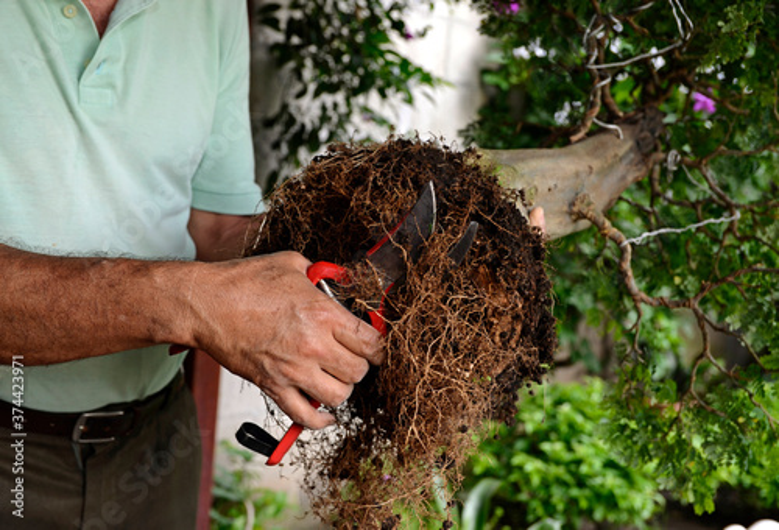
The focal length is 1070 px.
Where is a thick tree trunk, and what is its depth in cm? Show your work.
Location: (580, 170)
Opposite edges: (502, 184), (655, 147)
Apparent size = sqrt((655 - 502)**2 + (184 - 147)**2) = 157 px
Real size ~ 12.7 cm
Depth = focal length * real size / apparent size = 1070 * 12.7 / 157 = 86.6 cm
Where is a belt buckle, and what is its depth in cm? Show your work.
Location: (84, 423)
Opposite edges: (70, 440), (122, 410)
Apparent size = sqrt((122 - 70)**2 + (440 - 410)**2) = 60 px
Real size ~ 4.7 cm
Depth = focal length * real size / apparent size = 1070 * 4.7 / 60 = 83.8 cm
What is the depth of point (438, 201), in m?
0.707
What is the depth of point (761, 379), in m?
0.878
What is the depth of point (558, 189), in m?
0.840
